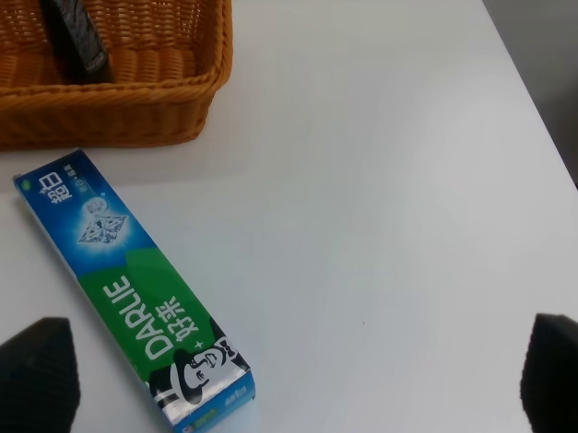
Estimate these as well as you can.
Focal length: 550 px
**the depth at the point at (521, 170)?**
492 millimetres

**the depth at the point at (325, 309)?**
410 millimetres

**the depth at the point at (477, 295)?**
417 millimetres

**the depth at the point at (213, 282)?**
424 millimetres

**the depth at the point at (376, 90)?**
557 millimetres

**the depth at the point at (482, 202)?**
471 millimetres

